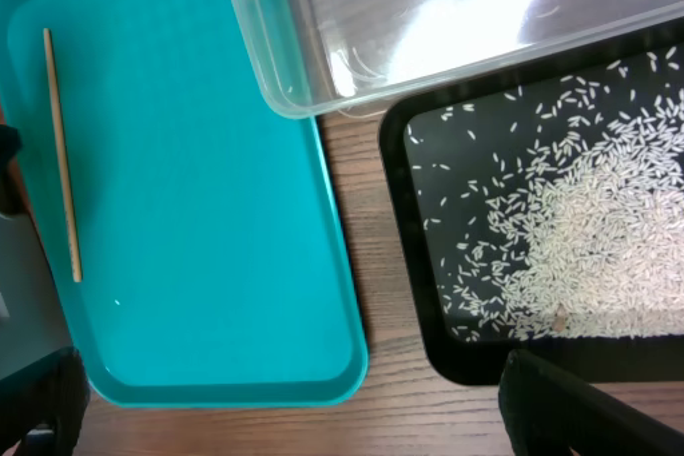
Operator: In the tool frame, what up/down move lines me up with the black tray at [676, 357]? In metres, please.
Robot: 0.112 m down
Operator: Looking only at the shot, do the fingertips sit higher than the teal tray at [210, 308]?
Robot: no
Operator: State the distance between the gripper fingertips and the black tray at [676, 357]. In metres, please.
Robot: 0.283 m
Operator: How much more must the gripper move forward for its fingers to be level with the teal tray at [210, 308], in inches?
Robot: 9.6 in
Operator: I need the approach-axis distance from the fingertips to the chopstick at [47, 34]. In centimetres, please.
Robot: 35.2 cm
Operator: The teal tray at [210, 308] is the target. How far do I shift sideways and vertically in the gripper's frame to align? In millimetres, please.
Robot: 74 mm to the left / 165 mm down
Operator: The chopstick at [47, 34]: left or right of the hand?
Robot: left
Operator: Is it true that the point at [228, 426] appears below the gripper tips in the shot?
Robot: yes
